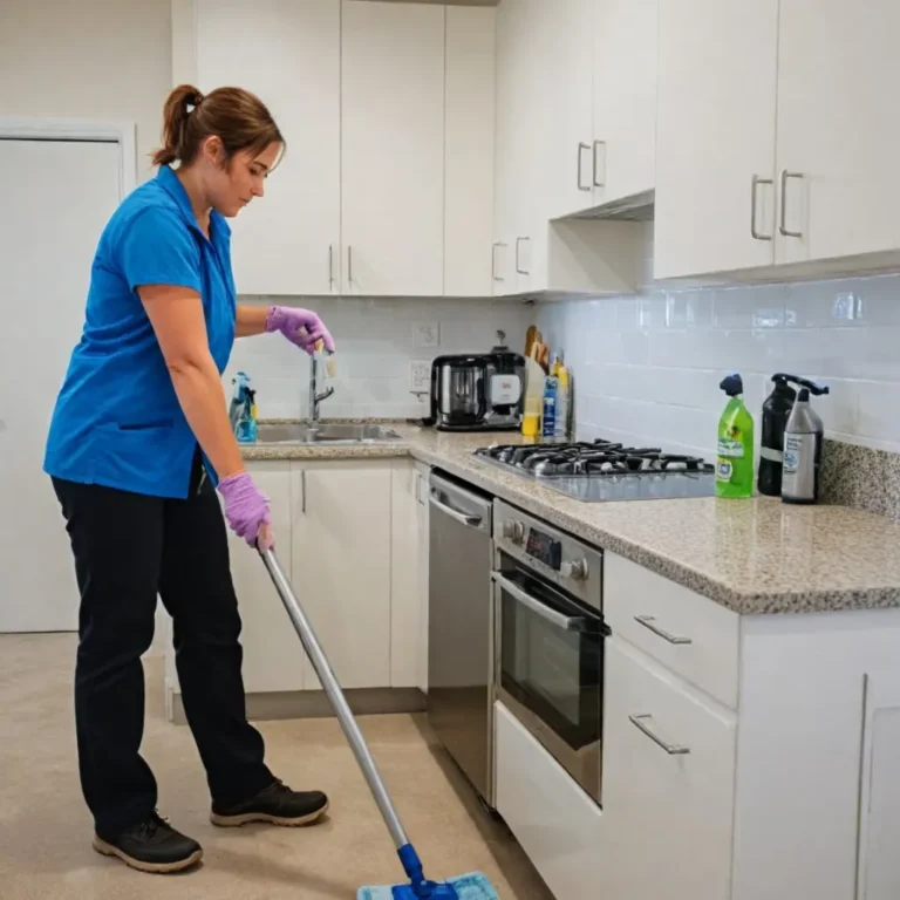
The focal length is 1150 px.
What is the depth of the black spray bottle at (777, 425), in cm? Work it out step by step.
Opposite edges: (802, 377), (759, 491)
True span ≈ 24.1 cm
Span in the image = √((802 − 759)² + (491 − 377)²) = 122 px
Depth = focal length × true span ÷ span in the image = 1150 × 24.1 ÷ 122 = 227.2 cm
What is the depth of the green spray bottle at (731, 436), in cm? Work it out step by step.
Opposite edges: (735, 374), (734, 498)
True span ≈ 23.9 cm
Span in the image = √((735 − 734)² + (498 − 374)²) = 124 px
Depth = focal length × true span ÷ span in the image = 1150 × 23.9 ÷ 124 = 221.7 cm
